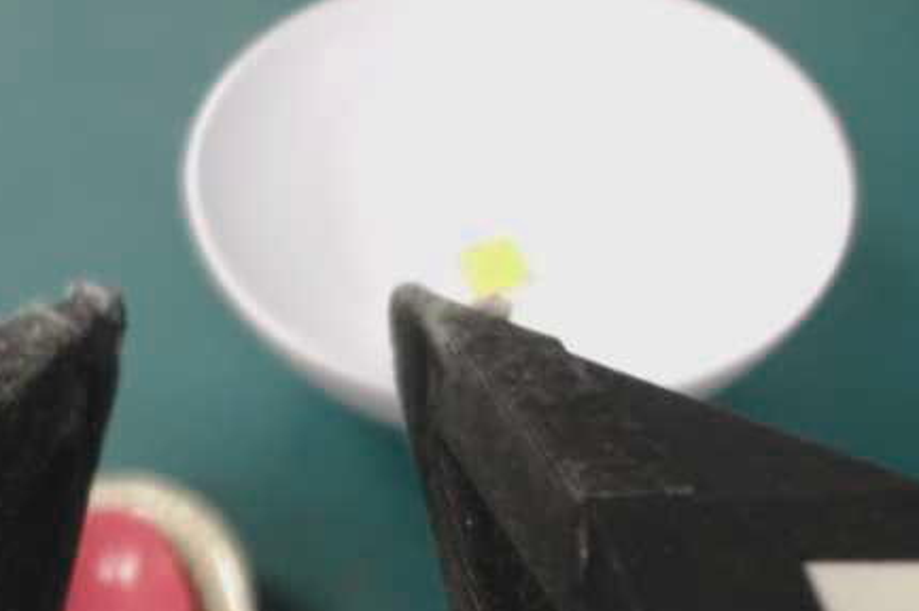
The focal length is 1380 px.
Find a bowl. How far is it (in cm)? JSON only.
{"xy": [580, 119], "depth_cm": 38.4}
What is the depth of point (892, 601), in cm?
7.7
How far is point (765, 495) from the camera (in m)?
0.085
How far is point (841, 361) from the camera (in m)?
0.362
